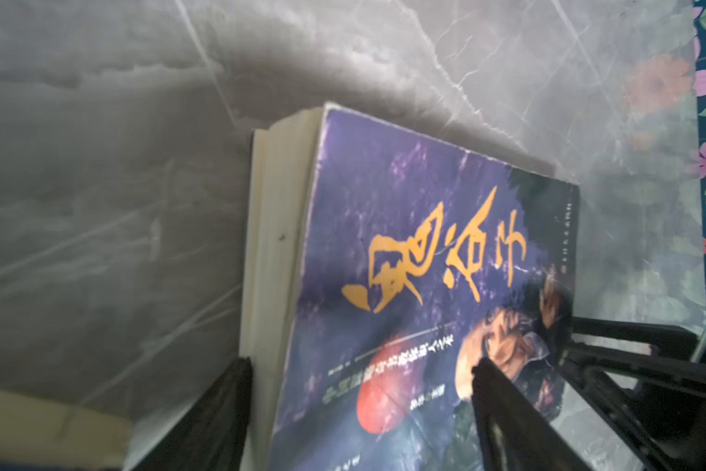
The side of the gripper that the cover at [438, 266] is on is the right.
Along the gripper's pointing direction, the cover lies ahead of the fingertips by 3.6 cm.
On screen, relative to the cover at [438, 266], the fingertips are lower.
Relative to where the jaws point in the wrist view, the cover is 1.2 cm up.
